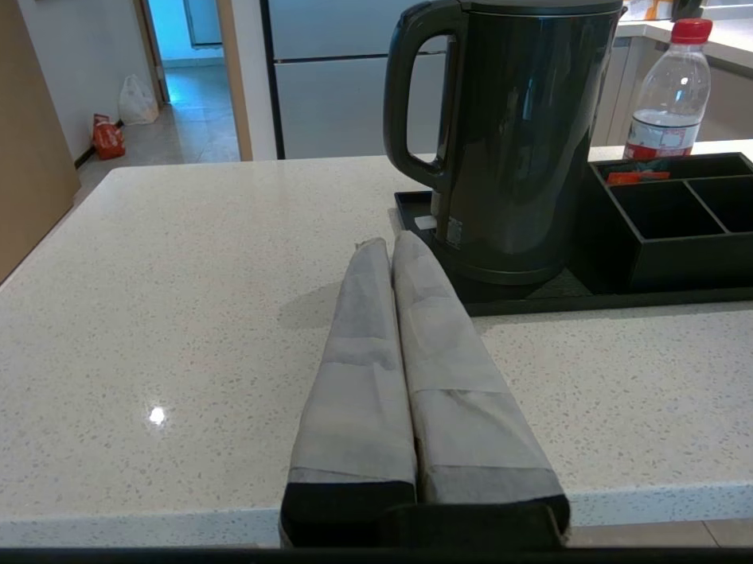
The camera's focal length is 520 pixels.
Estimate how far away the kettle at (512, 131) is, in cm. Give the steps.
True span ≈ 18.4 cm
Endpoints: (383, 103), (588, 148)
Apparent span = √((588 − 383)² + (148 − 103)²) = 210 px
Depth = focal length × true span / apparent span = 520 × 18.4 / 210 = 45.6 cm
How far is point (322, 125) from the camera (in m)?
1.971
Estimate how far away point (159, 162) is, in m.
3.539
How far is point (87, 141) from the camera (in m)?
3.577
